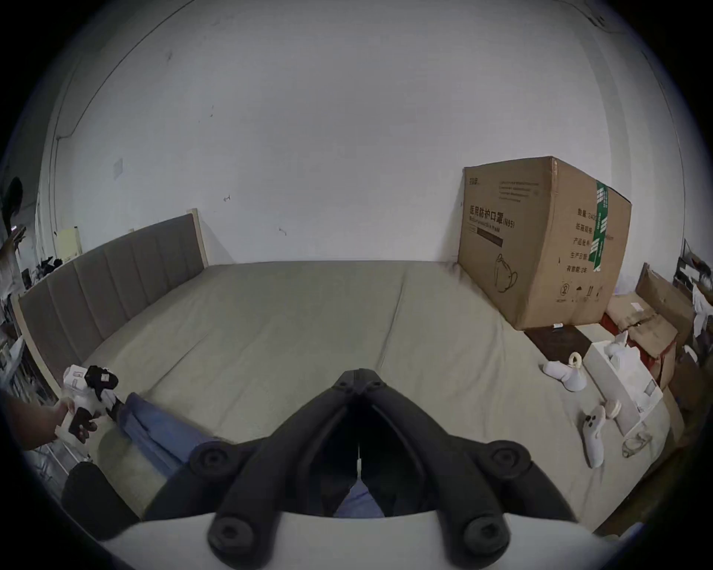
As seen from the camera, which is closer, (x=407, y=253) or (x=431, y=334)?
(x=431, y=334)

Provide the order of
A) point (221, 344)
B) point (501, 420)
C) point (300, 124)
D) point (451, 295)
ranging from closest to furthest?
point (501, 420)
point (221, 344)
point (451, 295)
point (300, 124)

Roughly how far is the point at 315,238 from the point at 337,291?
0.425 m

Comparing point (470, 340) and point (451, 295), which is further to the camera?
point (451, 295)

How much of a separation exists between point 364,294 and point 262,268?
0.599m

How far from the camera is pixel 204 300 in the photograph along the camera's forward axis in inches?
27.96

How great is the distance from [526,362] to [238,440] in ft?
2.067

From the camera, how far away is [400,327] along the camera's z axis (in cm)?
54.7

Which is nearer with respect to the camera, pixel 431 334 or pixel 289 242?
pixel 431 334

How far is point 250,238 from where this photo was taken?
1.079 meters

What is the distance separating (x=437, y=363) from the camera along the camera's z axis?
42.0cm

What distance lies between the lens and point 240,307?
66.4cm

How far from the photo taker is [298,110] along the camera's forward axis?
77.5cm

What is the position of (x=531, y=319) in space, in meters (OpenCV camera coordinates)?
(0.523, 0.102, 0.484)

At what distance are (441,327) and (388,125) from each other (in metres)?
0.904

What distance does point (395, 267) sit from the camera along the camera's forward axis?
0.966 metres

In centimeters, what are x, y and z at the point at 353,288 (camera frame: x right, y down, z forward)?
(-1.0, 1.3, 77.1)

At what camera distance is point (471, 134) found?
2.487 feet

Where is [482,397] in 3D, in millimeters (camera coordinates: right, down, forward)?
(245, 219, 324)

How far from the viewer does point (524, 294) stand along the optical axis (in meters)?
0.479

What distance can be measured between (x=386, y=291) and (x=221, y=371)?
22.32 inches

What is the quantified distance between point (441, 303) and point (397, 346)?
0.868 feet

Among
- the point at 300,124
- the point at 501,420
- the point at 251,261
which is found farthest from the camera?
the point at 251,261
